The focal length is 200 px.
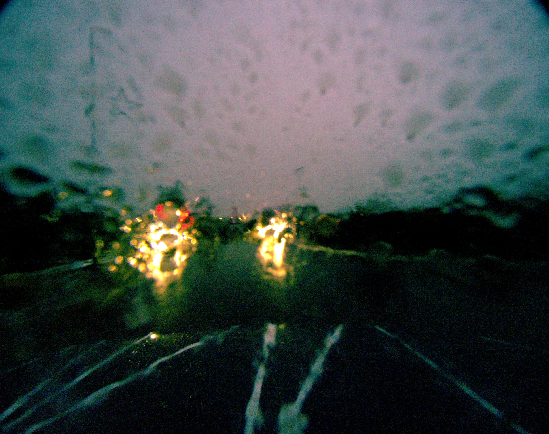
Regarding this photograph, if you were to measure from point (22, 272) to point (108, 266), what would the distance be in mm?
2407

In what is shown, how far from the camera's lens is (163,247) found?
42.3 ft

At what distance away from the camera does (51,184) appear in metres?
17.3

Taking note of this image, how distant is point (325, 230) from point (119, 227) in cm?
1161

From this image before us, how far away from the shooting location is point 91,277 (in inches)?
245

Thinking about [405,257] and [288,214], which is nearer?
[405,257]

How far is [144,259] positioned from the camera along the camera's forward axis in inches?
387

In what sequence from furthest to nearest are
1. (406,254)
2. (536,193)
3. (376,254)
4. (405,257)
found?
(536,193), (376,254), (406,254), (405,257)

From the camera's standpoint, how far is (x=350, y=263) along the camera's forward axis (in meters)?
7.62

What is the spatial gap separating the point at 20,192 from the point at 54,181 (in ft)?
7.38

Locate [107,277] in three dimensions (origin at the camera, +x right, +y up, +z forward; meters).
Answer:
(-5.15, -1.86, 6.19)

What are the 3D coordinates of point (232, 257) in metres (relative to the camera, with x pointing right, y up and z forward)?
(-1.94, -1.89, 9.37)

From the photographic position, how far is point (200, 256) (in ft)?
33.1

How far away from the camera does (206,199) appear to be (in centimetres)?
2800

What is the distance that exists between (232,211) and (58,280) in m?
46.2

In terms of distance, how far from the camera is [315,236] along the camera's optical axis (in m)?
12.7

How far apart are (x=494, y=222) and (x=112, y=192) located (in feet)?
60.4

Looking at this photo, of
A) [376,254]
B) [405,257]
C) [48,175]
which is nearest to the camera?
[405,257]

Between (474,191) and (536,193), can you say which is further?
(474,191)

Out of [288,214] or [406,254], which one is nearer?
[406,254]

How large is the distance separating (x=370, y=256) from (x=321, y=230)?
480 cm

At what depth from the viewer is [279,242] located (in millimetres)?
16832

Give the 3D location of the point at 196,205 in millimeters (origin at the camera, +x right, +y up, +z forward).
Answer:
(-10431, 1614, 27300)
